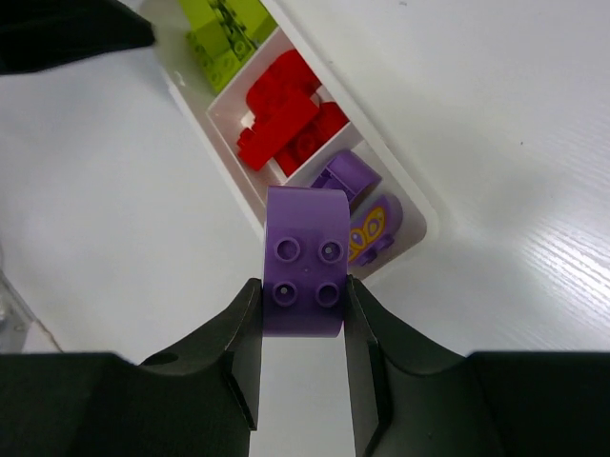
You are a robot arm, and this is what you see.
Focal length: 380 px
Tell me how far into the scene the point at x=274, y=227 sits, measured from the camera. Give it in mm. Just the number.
137
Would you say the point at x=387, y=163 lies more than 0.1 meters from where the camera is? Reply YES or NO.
YES
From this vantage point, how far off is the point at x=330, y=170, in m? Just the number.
0.253
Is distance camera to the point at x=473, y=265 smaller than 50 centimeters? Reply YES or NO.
YES
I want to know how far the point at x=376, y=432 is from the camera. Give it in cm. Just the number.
7.8
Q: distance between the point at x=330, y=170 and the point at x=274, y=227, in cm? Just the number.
12.5
